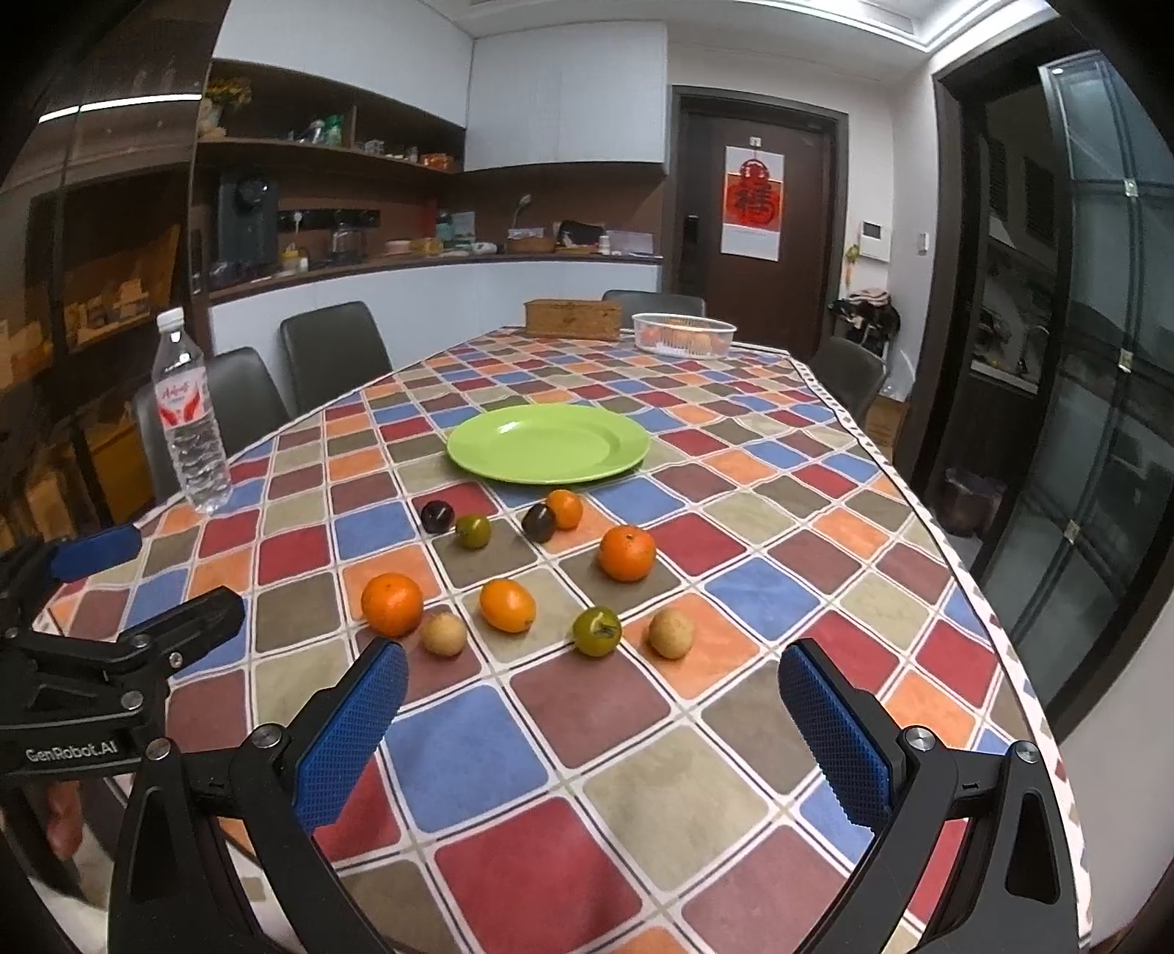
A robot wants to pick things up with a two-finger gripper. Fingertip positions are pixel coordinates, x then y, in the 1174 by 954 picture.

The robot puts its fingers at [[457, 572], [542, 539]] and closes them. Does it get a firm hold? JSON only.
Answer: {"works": false, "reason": "finger_hits_object"}

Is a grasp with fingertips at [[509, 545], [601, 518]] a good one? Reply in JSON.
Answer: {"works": true}

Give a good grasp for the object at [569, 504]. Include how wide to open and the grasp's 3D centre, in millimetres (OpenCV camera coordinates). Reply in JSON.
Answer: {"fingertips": [[519, 541], [584, 514]], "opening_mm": 64, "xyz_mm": [-32, 17, 358]}

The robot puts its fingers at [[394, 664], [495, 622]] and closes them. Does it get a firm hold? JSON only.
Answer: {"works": false, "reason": "blocked"}

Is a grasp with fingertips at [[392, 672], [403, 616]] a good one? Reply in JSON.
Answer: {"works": false, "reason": "misses"}

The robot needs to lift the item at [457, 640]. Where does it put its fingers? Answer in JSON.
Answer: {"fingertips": [[418, 662], [477, 630]]}

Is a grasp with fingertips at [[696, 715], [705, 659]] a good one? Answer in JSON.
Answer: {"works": false, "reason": "misses"}

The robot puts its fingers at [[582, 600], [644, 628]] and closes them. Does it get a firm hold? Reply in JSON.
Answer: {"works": false, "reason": "misses"}

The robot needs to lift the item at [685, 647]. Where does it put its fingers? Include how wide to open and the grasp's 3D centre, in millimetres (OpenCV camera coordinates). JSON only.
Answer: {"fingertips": [[635, 628], [701, 660]], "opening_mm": 45, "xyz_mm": [44, 82, 256]}

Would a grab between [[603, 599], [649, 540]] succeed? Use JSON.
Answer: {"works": true}

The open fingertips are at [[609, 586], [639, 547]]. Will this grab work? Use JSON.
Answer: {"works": true}

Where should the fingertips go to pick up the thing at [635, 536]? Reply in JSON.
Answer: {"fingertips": [[575, 564], [676, 572]]}

